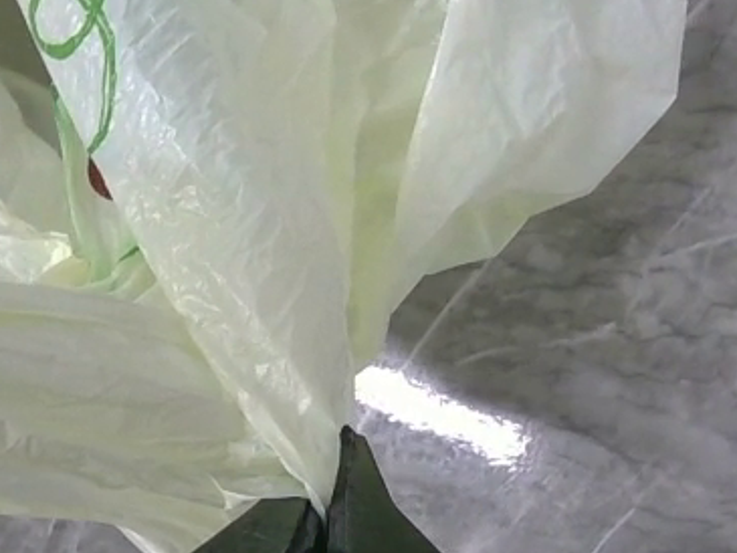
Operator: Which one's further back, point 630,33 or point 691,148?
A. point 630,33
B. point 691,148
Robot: B
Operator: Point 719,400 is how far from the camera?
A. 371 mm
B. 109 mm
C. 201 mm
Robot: C
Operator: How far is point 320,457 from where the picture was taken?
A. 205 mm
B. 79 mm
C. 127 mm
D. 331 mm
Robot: C
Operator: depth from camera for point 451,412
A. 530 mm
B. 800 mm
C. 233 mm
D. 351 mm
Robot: C
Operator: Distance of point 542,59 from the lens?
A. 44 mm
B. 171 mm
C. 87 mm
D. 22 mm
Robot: B
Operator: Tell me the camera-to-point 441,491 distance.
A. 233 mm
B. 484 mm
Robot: A
